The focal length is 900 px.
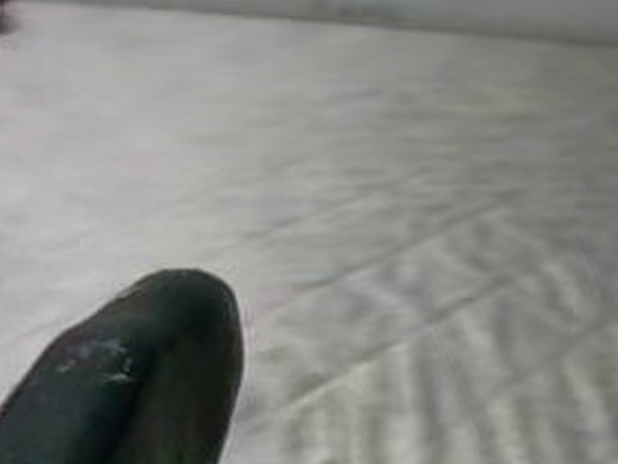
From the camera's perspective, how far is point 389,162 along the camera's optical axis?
3.184 feet

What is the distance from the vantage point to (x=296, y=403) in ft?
2.147

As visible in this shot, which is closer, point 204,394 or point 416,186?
point 204,394

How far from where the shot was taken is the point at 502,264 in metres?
0.814

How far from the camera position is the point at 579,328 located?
73.6cm

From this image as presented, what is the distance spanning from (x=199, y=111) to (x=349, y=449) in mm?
547

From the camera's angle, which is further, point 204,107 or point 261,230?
point 204,107

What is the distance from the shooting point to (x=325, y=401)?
2.155 ft

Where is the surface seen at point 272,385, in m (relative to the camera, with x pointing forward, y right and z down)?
(0.670, -0.026, 0.113)

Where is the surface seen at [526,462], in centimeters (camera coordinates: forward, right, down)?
(60.6, 14.9, 16.0)

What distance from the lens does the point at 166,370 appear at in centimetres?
7.9

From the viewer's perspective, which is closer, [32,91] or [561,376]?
[561,376]

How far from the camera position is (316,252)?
32.29 inches

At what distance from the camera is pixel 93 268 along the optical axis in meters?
0.793

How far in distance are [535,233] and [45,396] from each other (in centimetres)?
82.5

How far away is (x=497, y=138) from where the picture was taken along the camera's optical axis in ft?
3.402

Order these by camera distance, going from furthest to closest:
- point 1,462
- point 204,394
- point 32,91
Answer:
point 32,91, point 204,394, point 1,462

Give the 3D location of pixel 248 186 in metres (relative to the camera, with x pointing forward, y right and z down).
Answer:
(0.918, -0.058, -0.044)

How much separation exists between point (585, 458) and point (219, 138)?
55.4cm

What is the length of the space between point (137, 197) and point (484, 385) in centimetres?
39.7

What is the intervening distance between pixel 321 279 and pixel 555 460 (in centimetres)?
26.7

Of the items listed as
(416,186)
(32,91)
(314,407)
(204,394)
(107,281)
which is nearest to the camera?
(204,394)

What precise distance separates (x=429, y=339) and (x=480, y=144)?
0.364m
